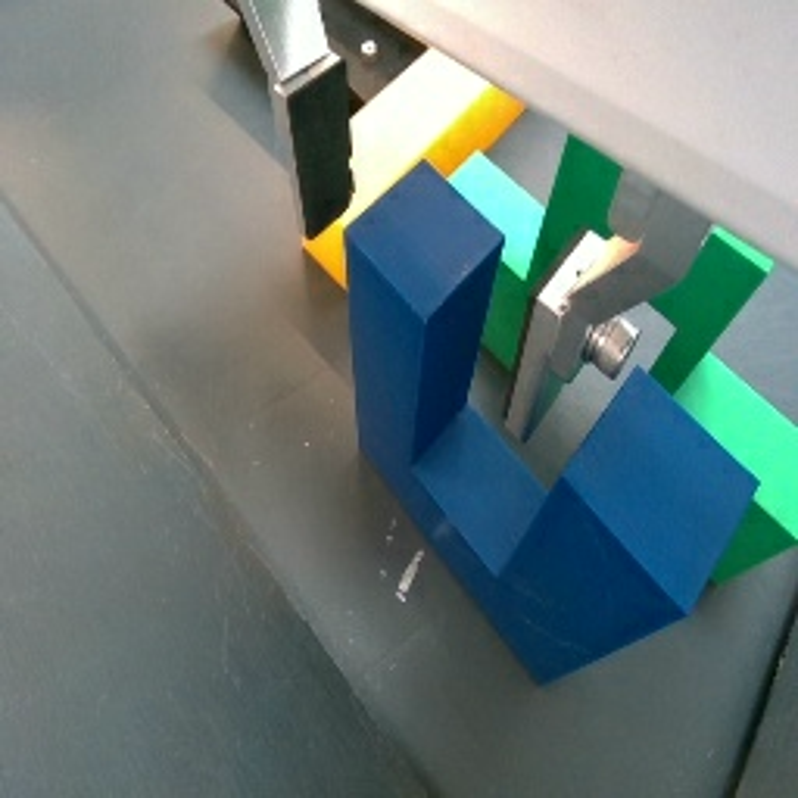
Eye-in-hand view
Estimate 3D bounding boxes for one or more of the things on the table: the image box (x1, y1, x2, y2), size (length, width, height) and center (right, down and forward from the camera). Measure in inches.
1. blue U-shaped block: [346, 165, 757, 683], [3.8, 1.2, 3.9], [1.1, 0.6, 6.1] in

